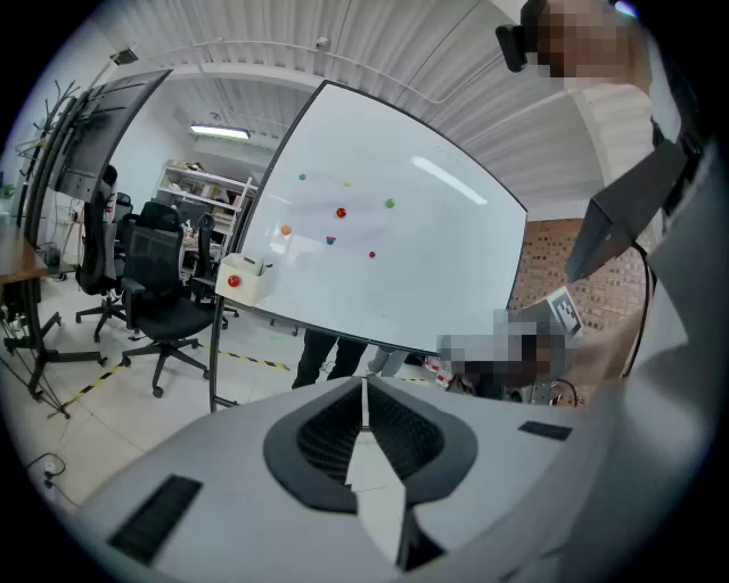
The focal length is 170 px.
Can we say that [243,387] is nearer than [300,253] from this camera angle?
No

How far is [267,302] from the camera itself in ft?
1.80

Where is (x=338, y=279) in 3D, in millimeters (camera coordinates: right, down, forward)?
(-88, -35, 598)

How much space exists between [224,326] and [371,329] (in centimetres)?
199.8

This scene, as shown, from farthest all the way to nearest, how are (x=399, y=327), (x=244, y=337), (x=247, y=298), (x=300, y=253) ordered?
(x=244, y=337), (x=399, y=327), (x=300, y=253), (x=247, y=298)

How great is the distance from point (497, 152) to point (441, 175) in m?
1.92

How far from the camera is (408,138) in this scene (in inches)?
22.56

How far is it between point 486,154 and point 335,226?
7.893 ft

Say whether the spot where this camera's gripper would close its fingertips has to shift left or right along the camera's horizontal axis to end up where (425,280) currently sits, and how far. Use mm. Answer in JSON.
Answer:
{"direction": "right", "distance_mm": 246}

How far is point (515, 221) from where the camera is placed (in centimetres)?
78.3

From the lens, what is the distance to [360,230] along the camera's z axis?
0.59 meters

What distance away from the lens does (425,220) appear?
25.37 inches

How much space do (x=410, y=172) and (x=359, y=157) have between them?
0.21 metres

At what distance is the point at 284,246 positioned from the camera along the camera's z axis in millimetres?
536

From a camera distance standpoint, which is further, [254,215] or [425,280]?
[425,280]

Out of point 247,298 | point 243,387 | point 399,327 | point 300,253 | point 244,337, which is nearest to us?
point 247,298

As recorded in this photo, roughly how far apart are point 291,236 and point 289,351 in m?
1.72

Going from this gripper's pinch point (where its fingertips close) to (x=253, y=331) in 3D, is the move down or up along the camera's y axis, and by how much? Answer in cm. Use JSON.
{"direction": "down", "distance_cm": 49.2}

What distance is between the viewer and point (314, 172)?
0.52m

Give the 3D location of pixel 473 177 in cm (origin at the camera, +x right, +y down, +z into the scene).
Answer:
(54.0, -55.7, 67.3)

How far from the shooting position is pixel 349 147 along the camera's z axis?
52.9cm

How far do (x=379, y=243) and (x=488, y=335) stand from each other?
80.9cm

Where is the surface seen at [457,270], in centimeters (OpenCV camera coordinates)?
(42.2, -8.7, 71.7)

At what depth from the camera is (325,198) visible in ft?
1.78

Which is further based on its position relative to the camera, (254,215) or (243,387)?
(243,387)

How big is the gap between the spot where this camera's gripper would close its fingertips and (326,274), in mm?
505

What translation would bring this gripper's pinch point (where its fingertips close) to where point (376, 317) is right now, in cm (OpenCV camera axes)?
(4.0, 5.3, 54.3)
